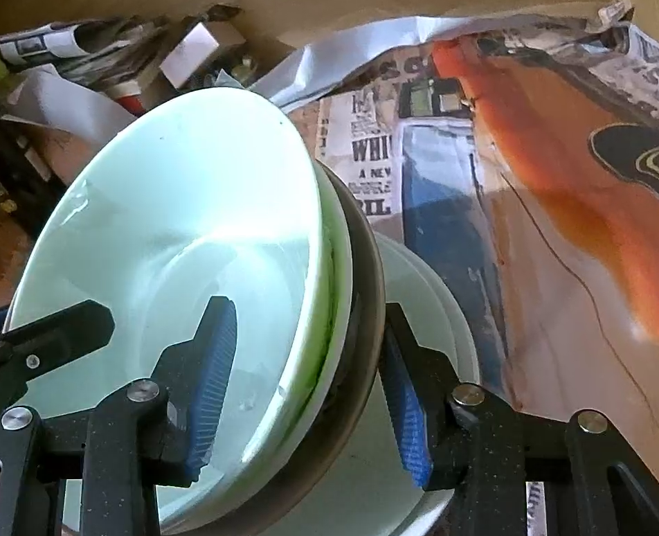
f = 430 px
[INFO] the spot at column 316, row 144 → the spot at column 77, row 68 length (inches): 10.3
[INFO] true distance the spot at column 624, row 250 to the spot at column 91, row 215 (inches): 10.1
[INFO] the spot at column 341, row 83 ↔ the spot at column 642, row 373 distance (inches): 14.3
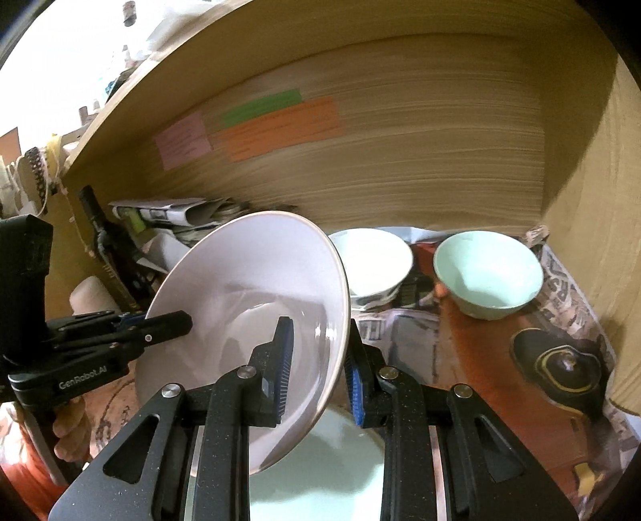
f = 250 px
[INFO] the spot at column 217, row 209 → the spot at column 358, row 364 length (inches): 15.7
[INFO] true distance the spot at column 318, row 453 to the spot at column 291, row 175 (inches): 14.7
[INFO] the spot at column 275, row 104 ↔ the spot at column 263, row 162 distance (inches): 4.0
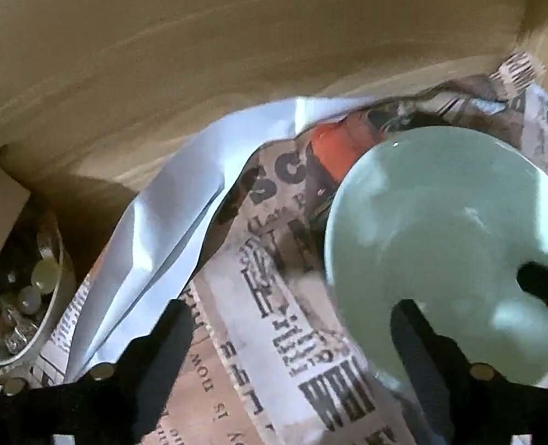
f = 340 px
[INFO] the spot at column 306, row 22 → the spot at column 78, row 206 length (inches): 7.6
[INFO] true distance the spot at column 465, row 314 to the spot at column 217, row 229 (inches): 6.2
[INFO] the spot at column 186, row 50 ↔ the spot at column 480, row 173 distance (inches): 7.0
